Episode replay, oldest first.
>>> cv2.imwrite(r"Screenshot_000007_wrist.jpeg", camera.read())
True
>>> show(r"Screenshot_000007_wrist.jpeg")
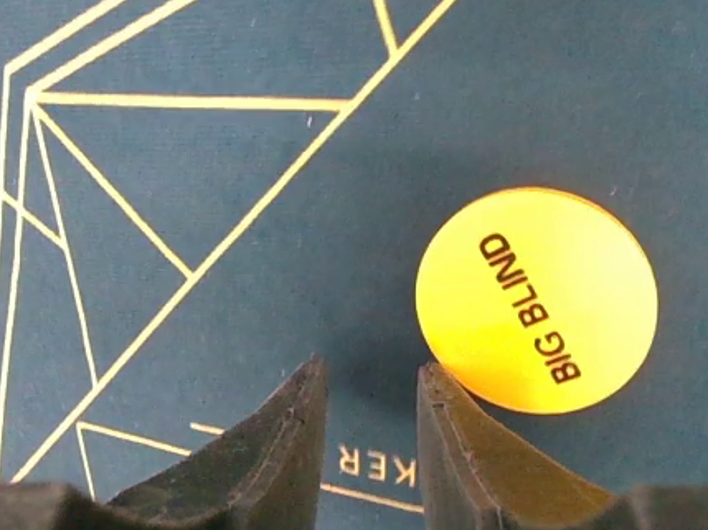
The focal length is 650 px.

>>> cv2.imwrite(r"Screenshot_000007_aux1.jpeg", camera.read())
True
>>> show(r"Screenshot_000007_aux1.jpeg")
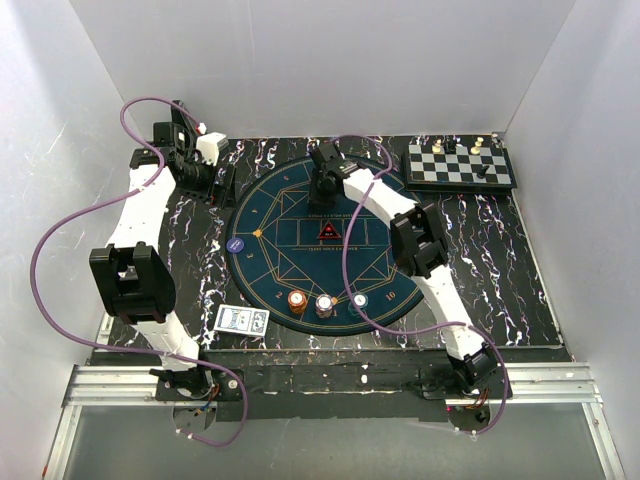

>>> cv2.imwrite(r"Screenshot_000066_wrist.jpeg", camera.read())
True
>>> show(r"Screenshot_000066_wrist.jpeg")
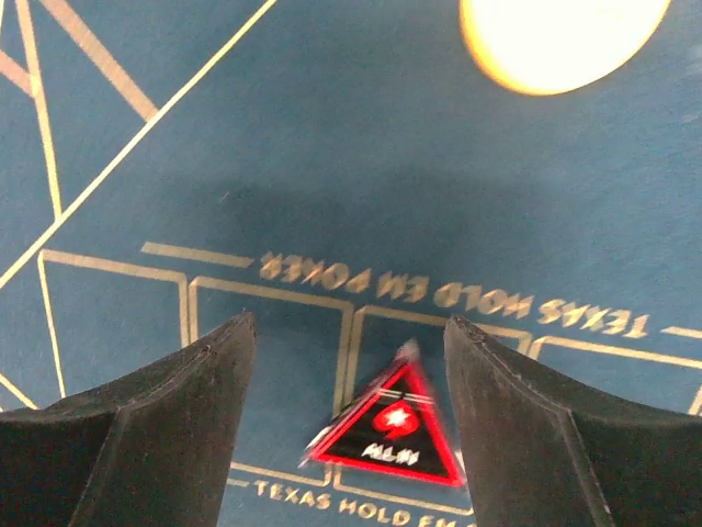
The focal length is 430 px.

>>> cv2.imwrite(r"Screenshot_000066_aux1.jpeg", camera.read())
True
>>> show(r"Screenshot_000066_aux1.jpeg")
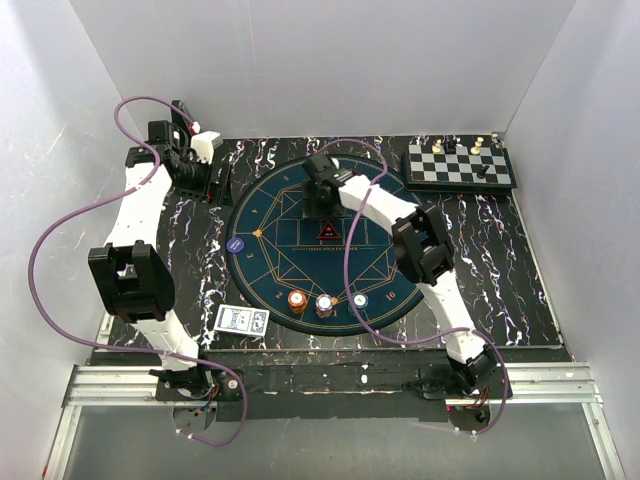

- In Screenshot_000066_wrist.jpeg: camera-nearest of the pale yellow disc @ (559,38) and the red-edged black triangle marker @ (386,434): pale yellow disc
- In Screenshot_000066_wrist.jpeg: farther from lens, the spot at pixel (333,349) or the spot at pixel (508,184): spot at pixel (333,349)
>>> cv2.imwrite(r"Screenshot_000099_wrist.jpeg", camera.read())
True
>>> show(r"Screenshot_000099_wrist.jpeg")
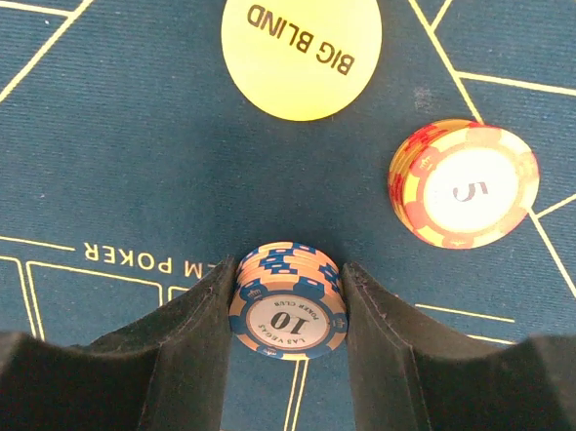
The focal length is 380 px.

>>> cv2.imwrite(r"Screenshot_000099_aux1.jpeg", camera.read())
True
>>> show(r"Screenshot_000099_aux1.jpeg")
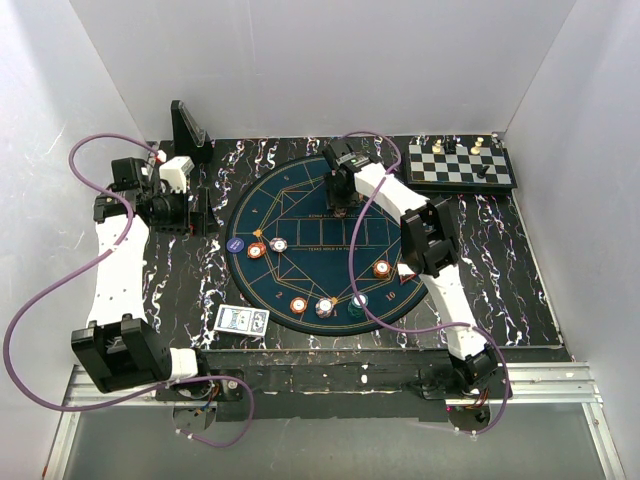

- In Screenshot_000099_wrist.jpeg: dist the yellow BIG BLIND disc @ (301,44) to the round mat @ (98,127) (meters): 0.077
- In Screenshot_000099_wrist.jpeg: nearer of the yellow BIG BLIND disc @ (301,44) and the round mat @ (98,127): yellow BIG BLIND disc
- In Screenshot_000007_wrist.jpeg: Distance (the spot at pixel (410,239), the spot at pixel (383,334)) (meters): 0.024
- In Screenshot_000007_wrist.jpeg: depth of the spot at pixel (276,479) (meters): 0.082
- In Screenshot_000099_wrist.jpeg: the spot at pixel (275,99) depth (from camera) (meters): 0.122
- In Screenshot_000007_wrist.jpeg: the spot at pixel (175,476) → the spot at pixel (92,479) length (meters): 0.148
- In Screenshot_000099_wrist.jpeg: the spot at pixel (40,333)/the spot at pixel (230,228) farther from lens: spot at pixel (40,333)
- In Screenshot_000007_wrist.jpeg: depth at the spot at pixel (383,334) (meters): 0.149
